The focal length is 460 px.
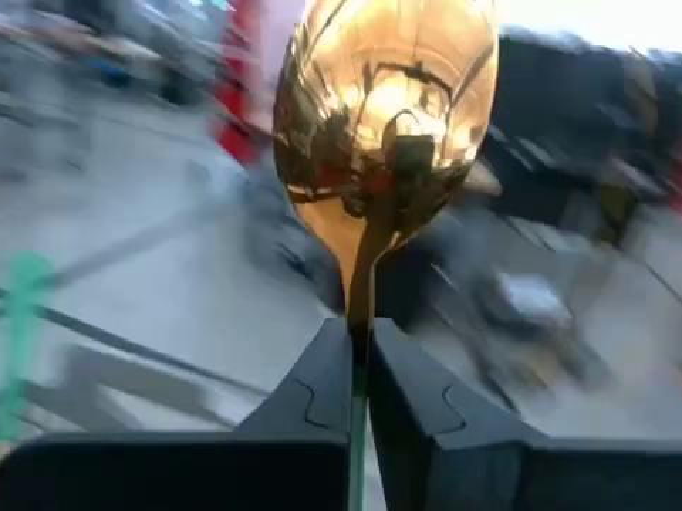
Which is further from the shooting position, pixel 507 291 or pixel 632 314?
pixel 632 314

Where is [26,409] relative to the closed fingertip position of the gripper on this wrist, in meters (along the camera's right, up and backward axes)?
(-0.170, -0.063, -0.121)

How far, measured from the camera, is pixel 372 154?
92 millimetres

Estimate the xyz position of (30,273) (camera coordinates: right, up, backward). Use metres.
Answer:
(-0.168, -0.010, -0.235)

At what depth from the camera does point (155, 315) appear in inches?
79.70

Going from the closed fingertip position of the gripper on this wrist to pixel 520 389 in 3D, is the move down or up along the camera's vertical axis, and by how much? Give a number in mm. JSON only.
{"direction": "down", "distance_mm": 609}

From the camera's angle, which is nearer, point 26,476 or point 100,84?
point 26,476

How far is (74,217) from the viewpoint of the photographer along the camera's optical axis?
2.750 m

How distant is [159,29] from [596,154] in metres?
3.958

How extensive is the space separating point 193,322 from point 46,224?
126.9 centimetres

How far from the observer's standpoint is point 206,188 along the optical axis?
12.779 feet

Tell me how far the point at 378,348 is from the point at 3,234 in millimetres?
2910

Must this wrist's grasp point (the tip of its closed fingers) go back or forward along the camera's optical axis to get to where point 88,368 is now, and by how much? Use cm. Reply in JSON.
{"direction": "forward", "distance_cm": 10.5}

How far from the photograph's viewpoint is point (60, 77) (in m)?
3.516

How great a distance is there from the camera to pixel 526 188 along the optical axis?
2.470 meters

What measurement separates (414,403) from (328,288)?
2561mm

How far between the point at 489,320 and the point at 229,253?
159.4 centimetres

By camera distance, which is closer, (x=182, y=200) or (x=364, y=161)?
(x=364, y=161)

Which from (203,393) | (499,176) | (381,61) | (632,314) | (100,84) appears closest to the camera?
(381,61)

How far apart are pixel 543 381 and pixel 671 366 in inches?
41.68

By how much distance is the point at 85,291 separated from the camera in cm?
206.2

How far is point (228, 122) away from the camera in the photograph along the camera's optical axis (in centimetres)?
363.6

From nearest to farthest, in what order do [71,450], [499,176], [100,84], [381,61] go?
[71,450], [381,61], [499,176], [100,84]

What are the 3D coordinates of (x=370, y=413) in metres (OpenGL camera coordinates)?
(0.005, -0.030, -0.087)

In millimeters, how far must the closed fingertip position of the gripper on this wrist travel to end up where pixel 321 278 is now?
2683

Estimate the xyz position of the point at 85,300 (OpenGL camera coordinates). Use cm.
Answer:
(-116.4, -20.4, -200.4)

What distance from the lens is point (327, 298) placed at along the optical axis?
2493mm
